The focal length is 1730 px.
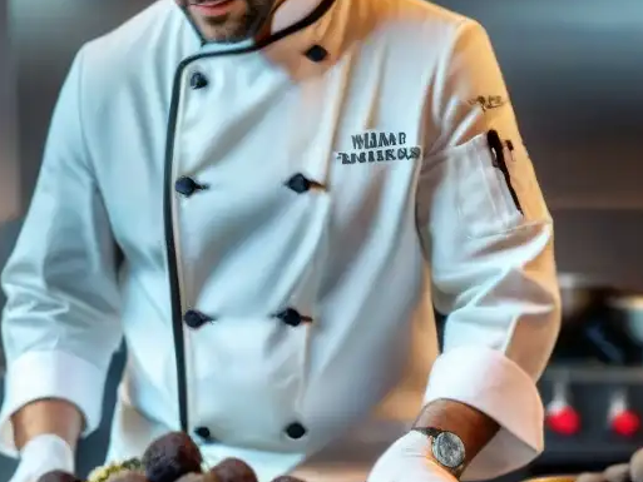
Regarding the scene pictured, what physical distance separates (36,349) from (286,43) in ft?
1.61

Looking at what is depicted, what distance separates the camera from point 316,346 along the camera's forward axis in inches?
85.4

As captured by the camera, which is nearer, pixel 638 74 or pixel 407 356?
pixel 407 356

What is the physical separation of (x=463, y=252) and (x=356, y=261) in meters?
0.15

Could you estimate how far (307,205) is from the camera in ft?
7.00

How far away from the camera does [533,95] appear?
4344 millimetres

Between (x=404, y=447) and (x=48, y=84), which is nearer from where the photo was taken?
(x=404, y=447)

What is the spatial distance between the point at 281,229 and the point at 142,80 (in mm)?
282

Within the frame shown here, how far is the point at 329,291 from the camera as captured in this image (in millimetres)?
2174

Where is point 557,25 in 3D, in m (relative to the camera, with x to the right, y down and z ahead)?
(0.58, -0.54, 4.33)

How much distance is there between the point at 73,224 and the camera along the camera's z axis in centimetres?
222

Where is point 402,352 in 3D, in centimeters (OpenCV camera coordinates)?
(10, 14, 219)

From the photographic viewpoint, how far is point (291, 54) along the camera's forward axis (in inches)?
84.9

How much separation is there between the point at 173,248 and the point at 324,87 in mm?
277

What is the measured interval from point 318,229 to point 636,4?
7.87 feet

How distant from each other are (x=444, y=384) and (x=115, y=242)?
1.75ft

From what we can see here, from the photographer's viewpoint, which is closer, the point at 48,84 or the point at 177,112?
the point at 177,112

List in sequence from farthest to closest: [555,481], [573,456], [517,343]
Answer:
[573,456] > [517,343] > [555,481]

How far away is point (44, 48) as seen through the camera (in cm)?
431

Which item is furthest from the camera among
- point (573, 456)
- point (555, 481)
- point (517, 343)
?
point (573, 456)

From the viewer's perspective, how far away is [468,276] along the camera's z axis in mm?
2064

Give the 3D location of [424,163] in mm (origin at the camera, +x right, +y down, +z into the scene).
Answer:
(127, -96, 2145)

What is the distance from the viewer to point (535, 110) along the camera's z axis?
4.35m
